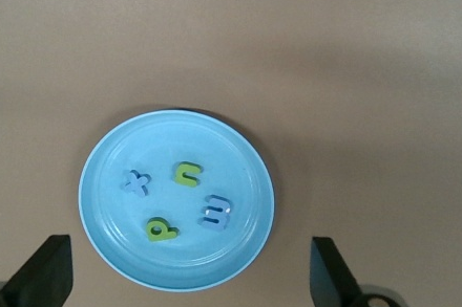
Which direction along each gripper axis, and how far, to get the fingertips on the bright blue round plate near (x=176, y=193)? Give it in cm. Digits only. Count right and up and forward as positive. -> -3.2, -5.4, 26.6
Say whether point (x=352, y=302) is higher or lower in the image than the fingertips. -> lower
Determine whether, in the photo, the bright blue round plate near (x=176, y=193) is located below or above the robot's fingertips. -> above
